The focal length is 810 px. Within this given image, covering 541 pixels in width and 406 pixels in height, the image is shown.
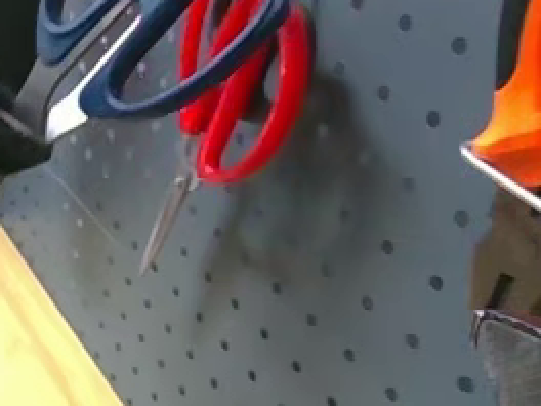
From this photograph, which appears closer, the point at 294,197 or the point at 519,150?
the point at 519,150

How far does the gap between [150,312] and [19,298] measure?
0.168m

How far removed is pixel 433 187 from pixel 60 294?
1.122ft

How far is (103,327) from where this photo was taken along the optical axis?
0.490 m

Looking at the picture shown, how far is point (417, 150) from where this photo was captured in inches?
10.71

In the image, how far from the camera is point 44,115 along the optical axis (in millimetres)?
276

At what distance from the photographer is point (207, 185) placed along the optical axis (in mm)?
371

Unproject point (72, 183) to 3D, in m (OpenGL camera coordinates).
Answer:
(-0.125, 0.013, -0.502)

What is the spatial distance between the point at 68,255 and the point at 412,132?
312mm

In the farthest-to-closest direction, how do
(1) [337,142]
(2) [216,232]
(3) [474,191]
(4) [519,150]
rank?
(2) [216,232] → (1) [337,142] → (3) [474,191] → (4) [519,150]

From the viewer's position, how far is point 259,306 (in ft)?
1.151

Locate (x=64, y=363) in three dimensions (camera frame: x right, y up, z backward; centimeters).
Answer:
(-13.2, -10.4, -50.0)

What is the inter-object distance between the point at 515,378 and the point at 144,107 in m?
0.187

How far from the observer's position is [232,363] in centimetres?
37.3

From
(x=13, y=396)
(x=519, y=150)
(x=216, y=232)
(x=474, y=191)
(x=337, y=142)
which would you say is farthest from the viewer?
(x=13, y=396)

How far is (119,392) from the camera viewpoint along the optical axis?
480 millimetres

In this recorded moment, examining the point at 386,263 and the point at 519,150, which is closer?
the point at 519,150

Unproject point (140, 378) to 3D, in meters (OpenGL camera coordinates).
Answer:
(-0.074, -0.101, -0.453)

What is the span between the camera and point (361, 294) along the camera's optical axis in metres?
0.299

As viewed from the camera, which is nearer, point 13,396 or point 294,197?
point 294,197

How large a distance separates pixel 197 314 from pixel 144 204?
69 millimetres

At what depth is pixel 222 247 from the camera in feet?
1.207

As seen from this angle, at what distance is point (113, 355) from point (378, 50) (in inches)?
10.87
